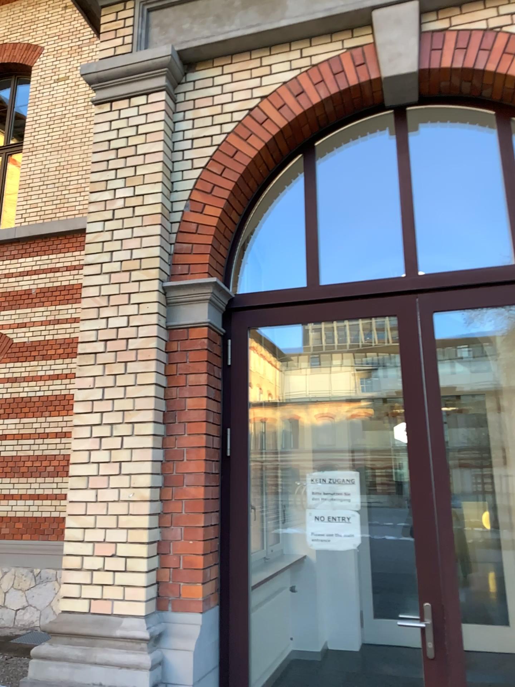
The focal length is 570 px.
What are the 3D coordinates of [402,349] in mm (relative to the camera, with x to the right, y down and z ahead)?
(827, 72, 3213)

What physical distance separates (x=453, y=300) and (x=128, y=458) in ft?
6.58

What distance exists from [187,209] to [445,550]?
7.97ft

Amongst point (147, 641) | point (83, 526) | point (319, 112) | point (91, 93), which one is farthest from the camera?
point (91, 93)

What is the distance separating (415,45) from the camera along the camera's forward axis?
11.0 feet

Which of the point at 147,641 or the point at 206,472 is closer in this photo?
the point at 147,641

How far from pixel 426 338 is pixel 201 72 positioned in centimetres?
227

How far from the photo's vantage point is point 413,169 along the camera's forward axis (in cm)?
436

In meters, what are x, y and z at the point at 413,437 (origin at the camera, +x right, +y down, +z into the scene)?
(0.85, 0.55, 3.06)

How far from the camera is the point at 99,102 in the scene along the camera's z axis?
3.79 meters

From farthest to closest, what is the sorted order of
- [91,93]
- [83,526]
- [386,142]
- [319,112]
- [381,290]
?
[386,142], [91,93], [319,112], [381,290], [83,526]

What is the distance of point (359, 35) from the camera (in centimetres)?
352

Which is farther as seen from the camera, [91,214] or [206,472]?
[91,214]

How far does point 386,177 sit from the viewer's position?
415cm

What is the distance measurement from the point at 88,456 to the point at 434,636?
202 cm

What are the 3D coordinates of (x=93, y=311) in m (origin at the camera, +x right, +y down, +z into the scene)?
(-0.97, -0.15, 3.39)

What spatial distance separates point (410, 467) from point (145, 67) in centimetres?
298

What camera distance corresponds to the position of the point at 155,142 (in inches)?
141

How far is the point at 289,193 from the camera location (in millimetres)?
3682

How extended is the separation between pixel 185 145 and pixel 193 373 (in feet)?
4.92

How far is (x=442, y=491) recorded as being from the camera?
299cm

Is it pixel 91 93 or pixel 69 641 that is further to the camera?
pixel 91 93

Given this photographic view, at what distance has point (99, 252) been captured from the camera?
11.5 ft
